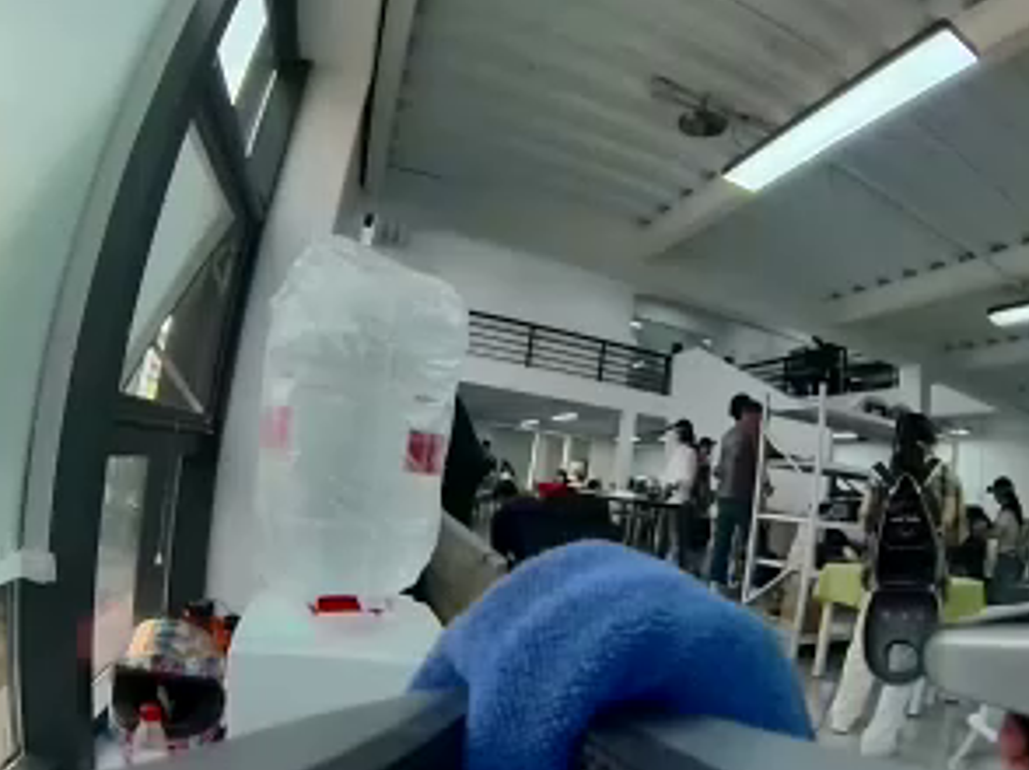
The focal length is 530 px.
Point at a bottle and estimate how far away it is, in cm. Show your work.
Location: (365, 337)
Endpoints: (338, 593), (376, 252)
Apparent size = √((376 - 338)² + (593 - 252)²) = 343 px
Physical size ≈ 40.4 cm
Depth = focal length × physical size / apparent size = 530 × 40.4 / 343 = 62.4 cm
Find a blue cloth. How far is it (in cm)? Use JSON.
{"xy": [593, 631], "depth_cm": 9.2}
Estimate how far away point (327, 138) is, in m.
1.819
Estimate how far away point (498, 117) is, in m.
2.518
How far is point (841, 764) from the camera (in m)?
0.063
